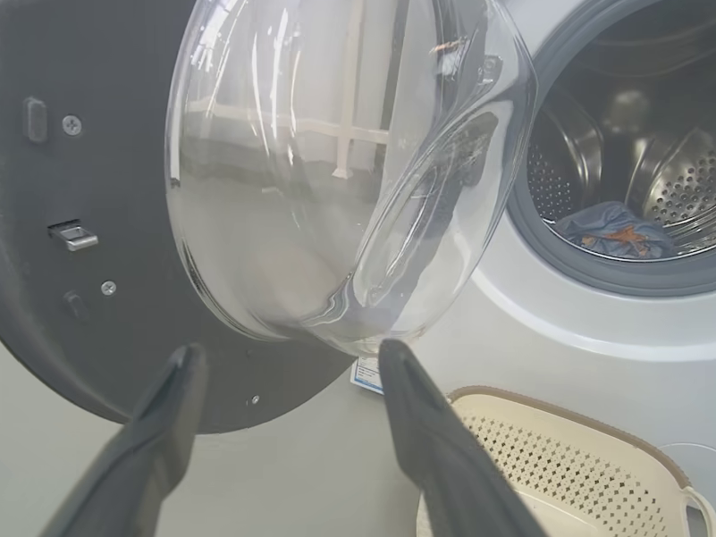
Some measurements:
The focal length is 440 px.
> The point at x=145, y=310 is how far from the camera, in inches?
approx. 8.1 inches
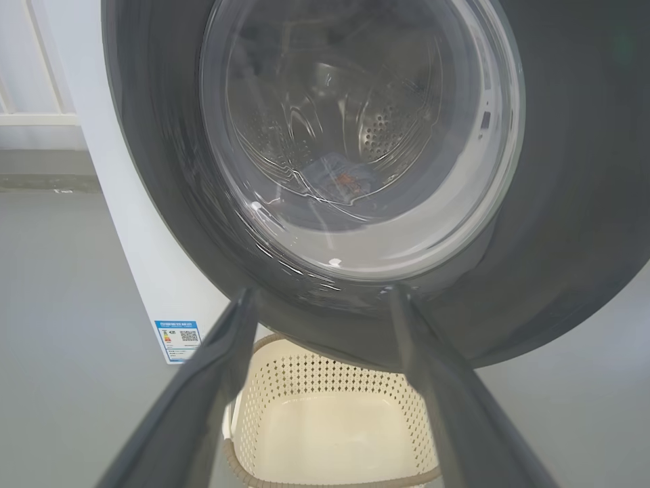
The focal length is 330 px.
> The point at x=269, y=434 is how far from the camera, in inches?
approx. 20.0 inches
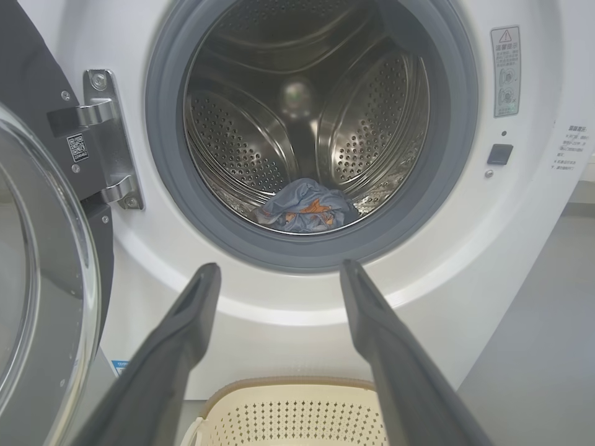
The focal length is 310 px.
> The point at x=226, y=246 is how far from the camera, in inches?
approx. 13.6 inches
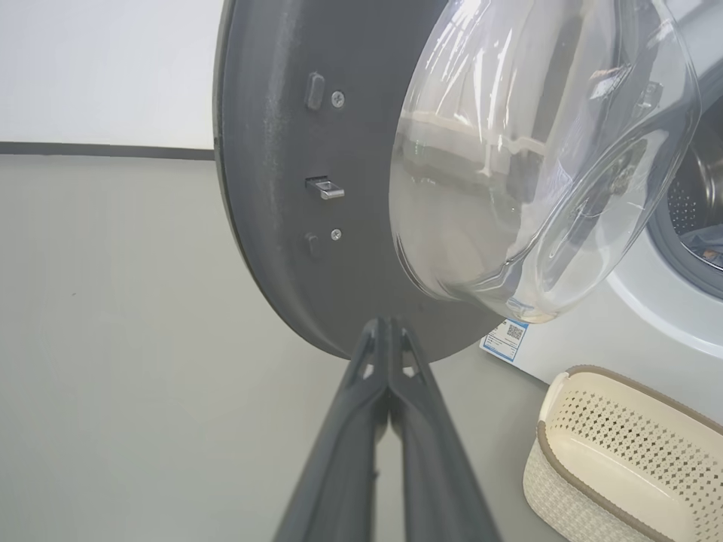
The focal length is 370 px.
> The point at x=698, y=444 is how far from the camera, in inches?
approx. 18.0 inches
